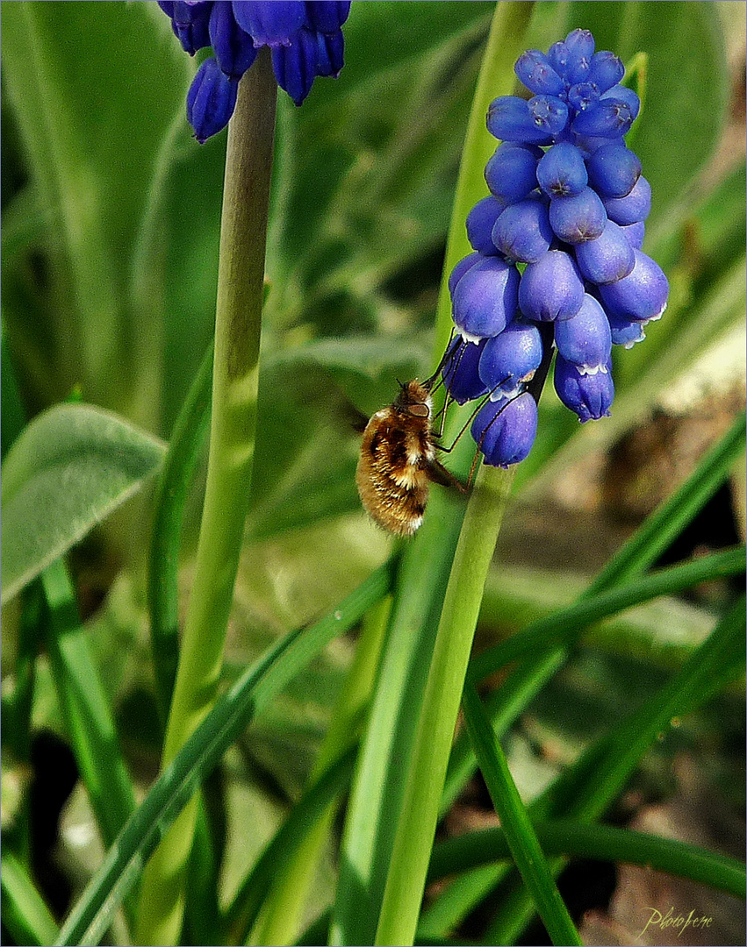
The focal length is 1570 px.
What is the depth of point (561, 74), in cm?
10.3
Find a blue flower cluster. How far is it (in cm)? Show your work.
Pixel: (556, 249)
Edge pixels: (514, 461), (587, 33)
Size in pixels = sqrt((587 - 514)**2 + (461 - 33)**2) = 434 px
Real size ~ 2.8 cm
Distance from the camera = focal length * real size / size in pixels = 1570 * 2.8 / 434 = 10.1 cm
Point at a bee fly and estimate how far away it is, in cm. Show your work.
Pixel: (401, 461)
Edge pixels: (391, 531), (411, 381)
Size in pixels = sqrt((411 - 391)**2 + (531 - 381)**2) = 151 px
Real size ~ 1.2 cm
Distance from the camera = focal length * real size / size in pixels = 1570 * 1.2 / 151 = 12.5 cm
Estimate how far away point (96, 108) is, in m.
0.168
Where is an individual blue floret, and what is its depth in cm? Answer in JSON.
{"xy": [211, 101], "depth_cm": 10.3}
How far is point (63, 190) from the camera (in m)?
0.180
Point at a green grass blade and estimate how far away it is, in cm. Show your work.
Pixel: (170, 530)
Edge pixels: (162, 718), (211, 343)
Size in pixels = sqrt((211 - 162)**2 + (718 - 343)**2) = 378 px
Real size ~ 3.3 cm
Distance from the camera = focal length * real size / size in pixels = 1570 * 3.3 / 378 = 13.7 cm
